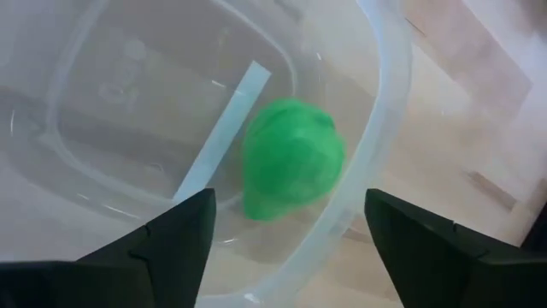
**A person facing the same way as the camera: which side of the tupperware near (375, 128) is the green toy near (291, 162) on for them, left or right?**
left

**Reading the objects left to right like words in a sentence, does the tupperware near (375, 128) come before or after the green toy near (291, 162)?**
after

